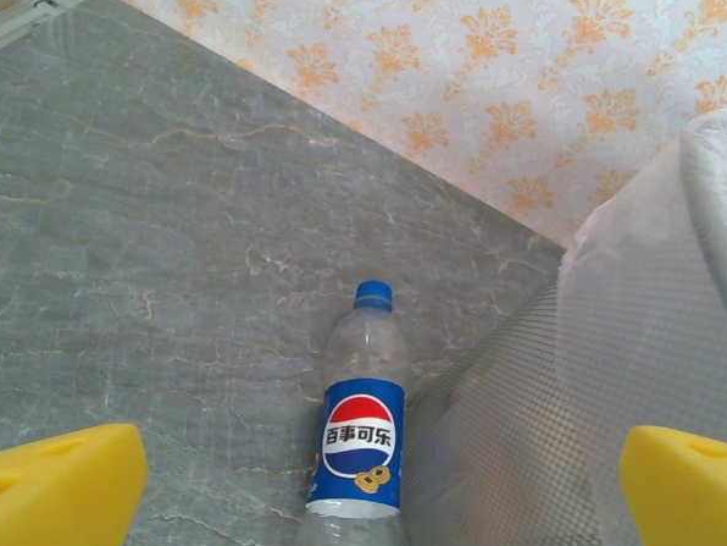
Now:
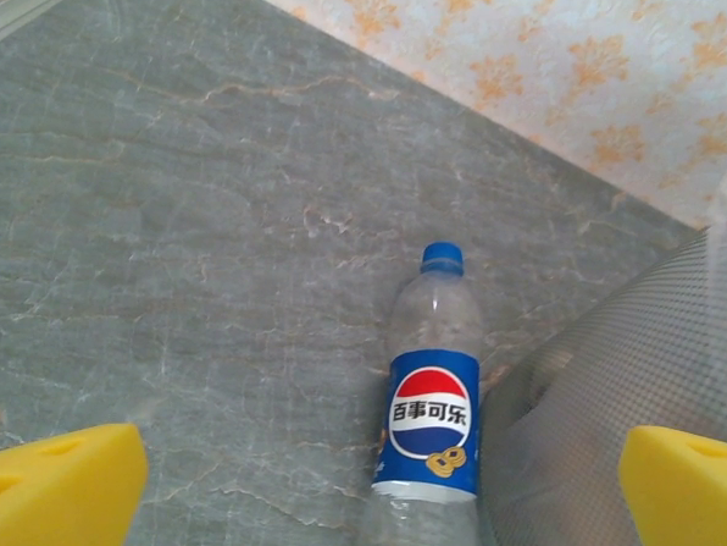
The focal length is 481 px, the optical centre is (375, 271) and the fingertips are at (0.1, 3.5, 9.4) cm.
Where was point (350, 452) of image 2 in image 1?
[286, 475]
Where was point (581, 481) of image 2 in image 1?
[481, 478]
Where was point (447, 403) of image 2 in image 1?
[374, 427]
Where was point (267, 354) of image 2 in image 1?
[209, 385]
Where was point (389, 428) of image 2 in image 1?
[322, 451]
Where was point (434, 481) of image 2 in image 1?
[362, 498]
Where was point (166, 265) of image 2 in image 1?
[111, 302]
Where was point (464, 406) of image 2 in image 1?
[389, 429]
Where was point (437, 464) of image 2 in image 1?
[364, 482]
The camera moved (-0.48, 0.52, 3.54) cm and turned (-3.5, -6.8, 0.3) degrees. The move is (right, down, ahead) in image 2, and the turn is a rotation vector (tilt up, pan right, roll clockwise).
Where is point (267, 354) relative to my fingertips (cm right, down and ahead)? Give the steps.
In image 1: (209, 385)
Lens distortion: small
Corrected for the turn = (209, 385) rotated by (3.5, 6.8, -0.3) degrees = (273, 352)
Disparity in x = 273 - 267 = 6 px, too small to triangulate
Estimated depth ≈ 31.3 cm
Right of the camera = (x - centre x) × depth / focal length = (267 - 375) × 31.3 / 481 = -7.0 cm
Down from the camera = (y - centre y) × depth / focal length = (354 - 271) × 31.3 / 481 = 5.4 cm
Offset = (right, down, depth) - fingertips = (-7.0, 5.4, 31.3) - (0.1, 3.5, 9.4) = (-7.1, 1.9, 21.9) cm
Between the fingers? no
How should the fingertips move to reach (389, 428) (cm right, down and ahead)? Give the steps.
In image 1: (322, 451)
Lens distortion: small, but the point shifts too little to triangulate reliably
Estimated depth ≈ 27.8 cm
Right of the camera = (x - centre x) × depth / focal length = (389 - 375) × 27.8 / 481 = 0.8 cm
Down from the camera = (y - centre y) × depth / focal length = (428 - 271) × 27.8 / 481 = 9.1 cm
Offset = (right, down, depth) - fingertips = (0.8, 9.1, 27.8) - (0.1, 3.5, 9.4) = (0.7, 5.6, 18.4) cm
Between the fingers? no
